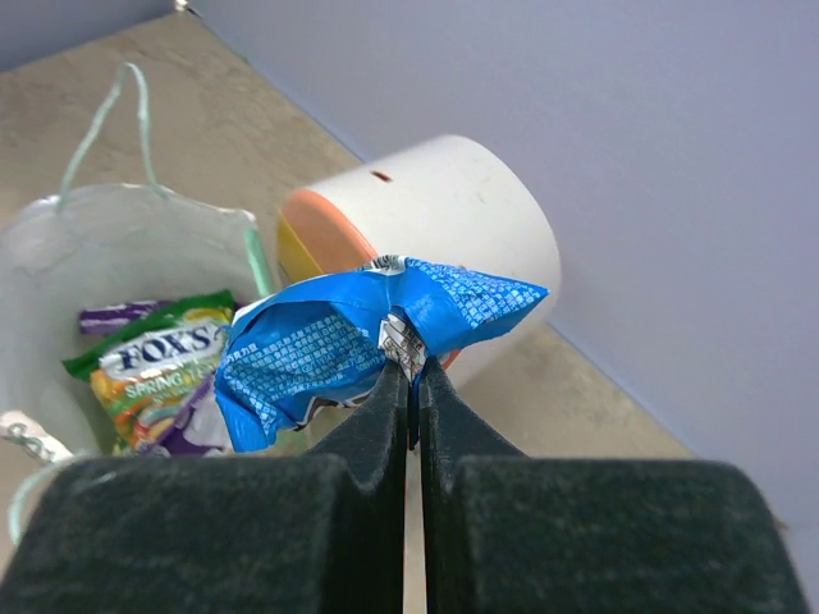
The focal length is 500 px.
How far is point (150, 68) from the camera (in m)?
0.720
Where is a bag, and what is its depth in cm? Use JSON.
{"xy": [92, 246], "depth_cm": 38.2}
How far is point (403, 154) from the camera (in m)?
0.460
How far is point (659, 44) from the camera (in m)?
0.411
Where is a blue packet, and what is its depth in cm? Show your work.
Position in the image: (309, 348)
Edges: (217, 393), (488, 275)
Size in pixels = sqrt((488 - 217)^2 + (393 - 275)^2) = 296 px
Actual size: about 8.6 cm
Depth = focal length * actual size / size in pixels = 500 * 8.6 / 296 = 14.5 cm
